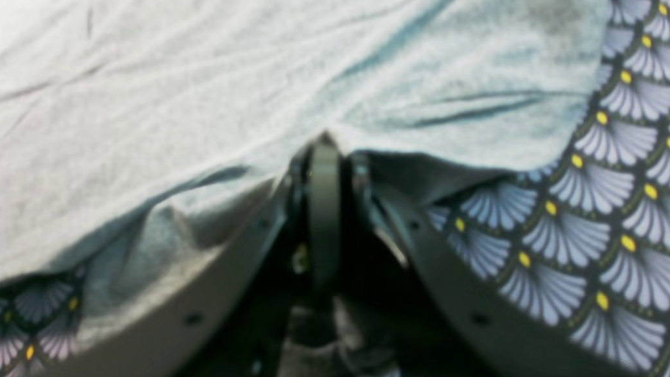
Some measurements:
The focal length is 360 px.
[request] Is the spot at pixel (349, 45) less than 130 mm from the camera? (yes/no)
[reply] no
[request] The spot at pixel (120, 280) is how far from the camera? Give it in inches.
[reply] 6.7 in
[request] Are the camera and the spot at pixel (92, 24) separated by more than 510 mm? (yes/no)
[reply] no
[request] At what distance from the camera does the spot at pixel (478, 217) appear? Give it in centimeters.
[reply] 15.2 cm
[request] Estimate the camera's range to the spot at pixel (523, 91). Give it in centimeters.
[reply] 16.8 cm
